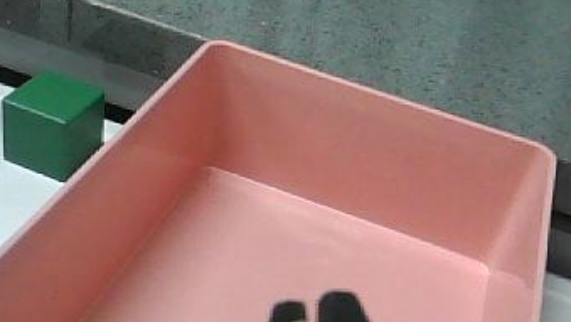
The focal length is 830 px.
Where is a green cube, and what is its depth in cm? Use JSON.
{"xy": [54, 115], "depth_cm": 54.4}
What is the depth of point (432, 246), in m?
0.577
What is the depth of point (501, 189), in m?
0.541
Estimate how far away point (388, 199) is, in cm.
57.2
